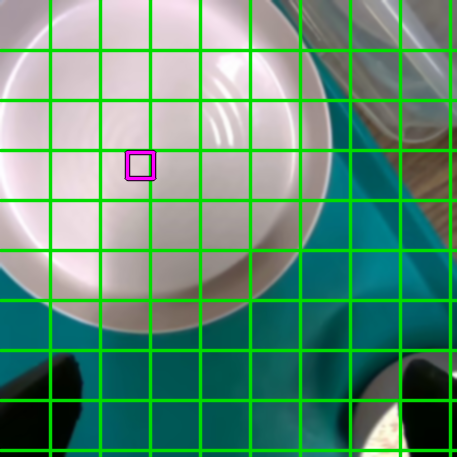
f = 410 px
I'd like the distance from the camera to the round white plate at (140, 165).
Measured from the camera, the round white plate at (140, 165) is 8.3 in away.

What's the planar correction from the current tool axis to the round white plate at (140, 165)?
Depth aside, aligning with the round white plate at (140, 165) needs a move of 2.0 in left and 0.3 in up.

